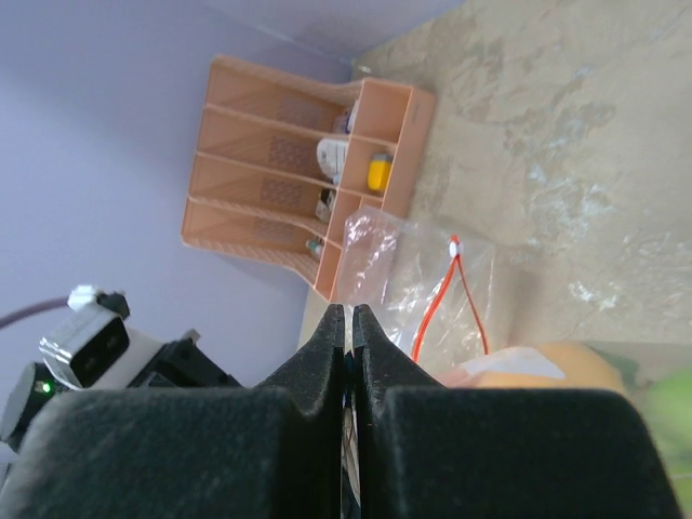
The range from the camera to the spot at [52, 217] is 28.9 in.
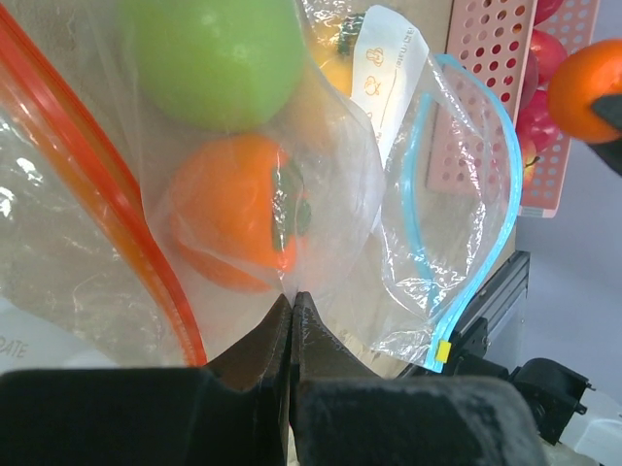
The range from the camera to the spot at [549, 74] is 17.1 in.
